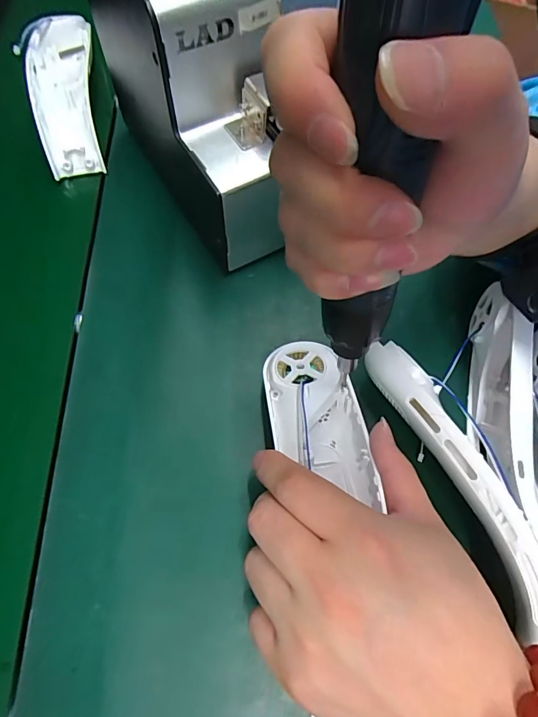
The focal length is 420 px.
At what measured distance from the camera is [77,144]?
35.2cm

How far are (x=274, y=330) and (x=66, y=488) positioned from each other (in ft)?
0.539

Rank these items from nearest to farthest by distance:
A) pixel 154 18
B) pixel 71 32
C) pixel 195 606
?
pixel 154 18, pixel 195 606, pixel 71 32

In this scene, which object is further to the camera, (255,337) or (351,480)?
(255,337)

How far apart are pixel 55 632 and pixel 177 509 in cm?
8.5

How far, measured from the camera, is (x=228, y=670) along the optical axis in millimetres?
218

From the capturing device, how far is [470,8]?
0.111 m

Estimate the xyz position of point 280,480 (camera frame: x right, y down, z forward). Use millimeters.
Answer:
(5, 56, 191)

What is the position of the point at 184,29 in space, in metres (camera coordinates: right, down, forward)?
(-0.042, -0.166, 0.215)

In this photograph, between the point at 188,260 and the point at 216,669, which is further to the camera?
the point at 188,260

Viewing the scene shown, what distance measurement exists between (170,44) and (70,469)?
0.238 m

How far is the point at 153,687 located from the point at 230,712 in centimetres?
4.2

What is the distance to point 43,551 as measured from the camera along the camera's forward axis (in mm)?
233

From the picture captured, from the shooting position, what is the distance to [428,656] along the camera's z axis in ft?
0.504

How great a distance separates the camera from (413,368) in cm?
24.1

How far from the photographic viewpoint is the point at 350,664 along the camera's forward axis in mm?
155

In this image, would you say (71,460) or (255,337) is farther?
(255,337)

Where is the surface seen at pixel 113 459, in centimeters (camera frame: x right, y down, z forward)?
(-9.4, 6.2, 25.3)

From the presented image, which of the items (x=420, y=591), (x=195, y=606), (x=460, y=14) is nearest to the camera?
(x=460, y=14)

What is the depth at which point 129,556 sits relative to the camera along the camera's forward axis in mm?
238

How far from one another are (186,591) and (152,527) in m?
0.040

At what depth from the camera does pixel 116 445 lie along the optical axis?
25.6 centimetres

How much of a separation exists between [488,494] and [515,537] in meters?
0.022
